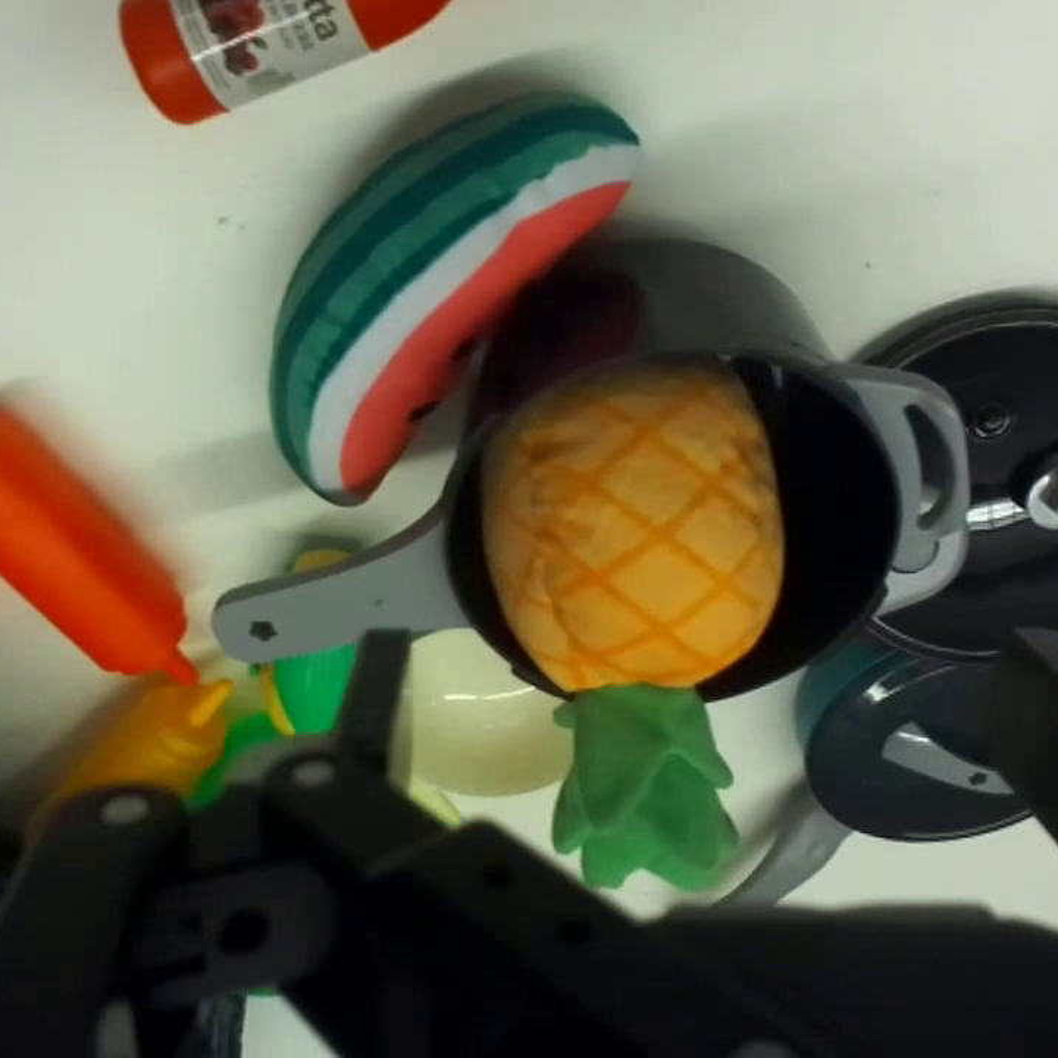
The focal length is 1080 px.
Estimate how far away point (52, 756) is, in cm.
42.9
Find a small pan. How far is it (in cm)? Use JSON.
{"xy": [917, 764], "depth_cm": 40.2}
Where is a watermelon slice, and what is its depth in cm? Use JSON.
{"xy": [438, 294], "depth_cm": 26.7}
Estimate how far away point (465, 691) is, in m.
0.385
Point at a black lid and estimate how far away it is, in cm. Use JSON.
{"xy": [1057, 470], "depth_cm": 32.1}
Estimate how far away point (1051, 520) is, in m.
0.323
